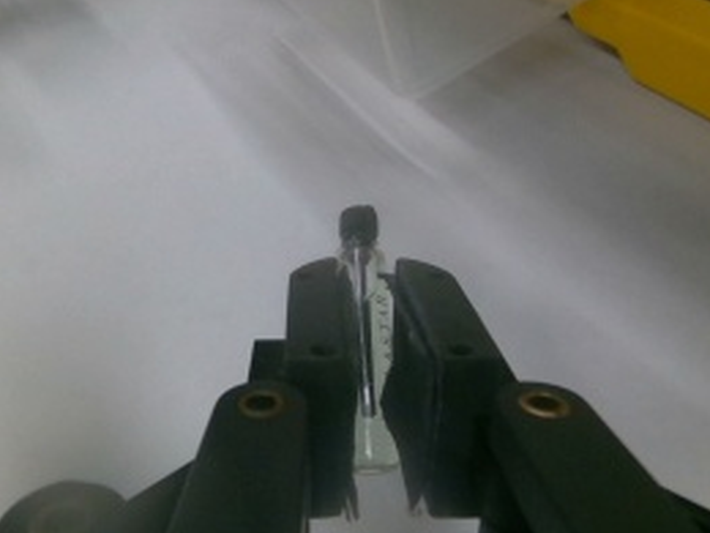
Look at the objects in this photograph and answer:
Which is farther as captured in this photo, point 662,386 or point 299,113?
point 299,113

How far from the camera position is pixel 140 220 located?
209 mm

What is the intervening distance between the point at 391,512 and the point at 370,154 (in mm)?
117

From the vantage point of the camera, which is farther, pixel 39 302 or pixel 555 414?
pixel 39 302

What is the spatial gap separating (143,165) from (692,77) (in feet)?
0.611

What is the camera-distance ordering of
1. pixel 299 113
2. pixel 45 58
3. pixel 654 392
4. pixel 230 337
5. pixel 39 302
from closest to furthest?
1. pixel 654 392
2. pixel 230 337
3. pixel 39 302
4. pixel 299 113
5. pixel 45 58

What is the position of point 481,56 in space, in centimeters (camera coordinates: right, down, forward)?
(3.7, -6.2, 17.9)

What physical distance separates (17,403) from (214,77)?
0.151 meters

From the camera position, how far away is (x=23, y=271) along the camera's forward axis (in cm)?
20.5

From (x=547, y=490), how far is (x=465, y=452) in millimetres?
20

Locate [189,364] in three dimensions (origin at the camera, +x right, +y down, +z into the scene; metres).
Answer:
(-0.048, 0.028, 0.169)

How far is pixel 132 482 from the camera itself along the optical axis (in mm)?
150

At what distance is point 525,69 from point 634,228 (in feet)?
0.250

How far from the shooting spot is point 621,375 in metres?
0.143

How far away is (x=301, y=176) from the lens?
0.205 meters

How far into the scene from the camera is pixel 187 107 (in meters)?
0.243

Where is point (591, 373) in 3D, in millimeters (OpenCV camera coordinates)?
(56, 25, 145)

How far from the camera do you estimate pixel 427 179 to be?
19.2 cm

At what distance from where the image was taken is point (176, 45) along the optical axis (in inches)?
10.78

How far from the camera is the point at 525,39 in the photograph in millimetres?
222

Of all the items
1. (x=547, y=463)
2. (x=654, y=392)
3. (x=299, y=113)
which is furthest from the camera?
(x=299, y=113)

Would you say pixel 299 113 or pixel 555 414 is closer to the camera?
pixel 555 414

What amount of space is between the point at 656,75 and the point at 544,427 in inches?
6.40
